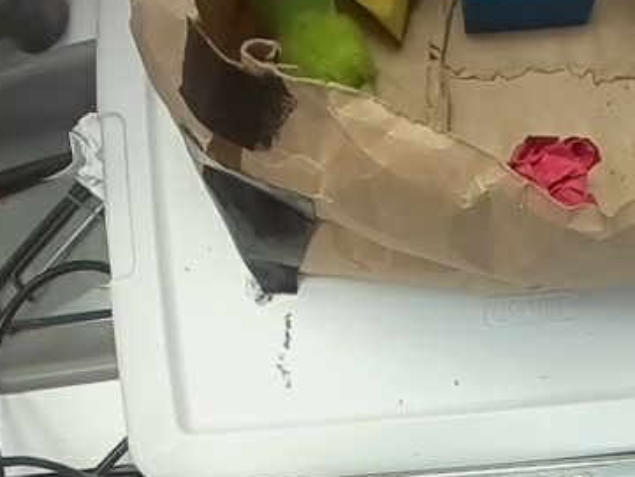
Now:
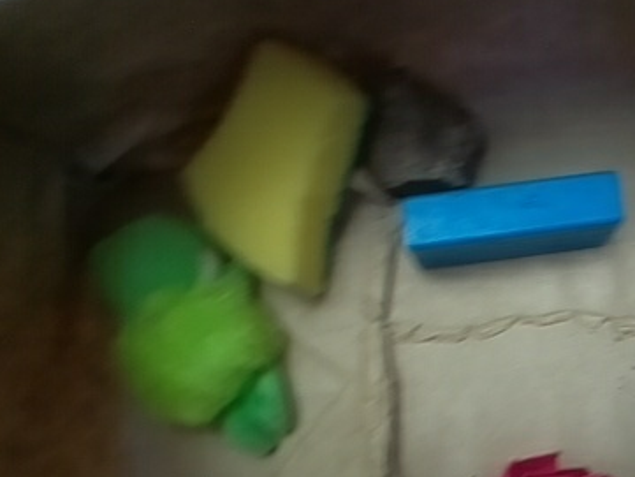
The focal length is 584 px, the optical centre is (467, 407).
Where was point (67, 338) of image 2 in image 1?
[234, 49]
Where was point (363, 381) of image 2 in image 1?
[426, 101]
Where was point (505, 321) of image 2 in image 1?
[522, 68]
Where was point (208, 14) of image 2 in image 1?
out of view
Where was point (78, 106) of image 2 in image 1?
out of view
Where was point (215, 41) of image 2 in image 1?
out of view
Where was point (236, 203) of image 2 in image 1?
out of view
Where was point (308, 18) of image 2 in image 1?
out of view
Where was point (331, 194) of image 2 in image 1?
out of view
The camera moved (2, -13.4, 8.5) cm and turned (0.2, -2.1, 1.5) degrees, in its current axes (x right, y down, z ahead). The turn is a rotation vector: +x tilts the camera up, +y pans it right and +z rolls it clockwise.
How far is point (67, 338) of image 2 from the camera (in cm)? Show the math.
In image 1: (234, 49)
Lens distortion: too large to triangulate
Estimated depth ≈ 16.5 cm
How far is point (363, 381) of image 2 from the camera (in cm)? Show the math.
In image 1: (426, 101)
Lens distortion: too large to triangulate
Estimated depth ≈ 18.5 cm
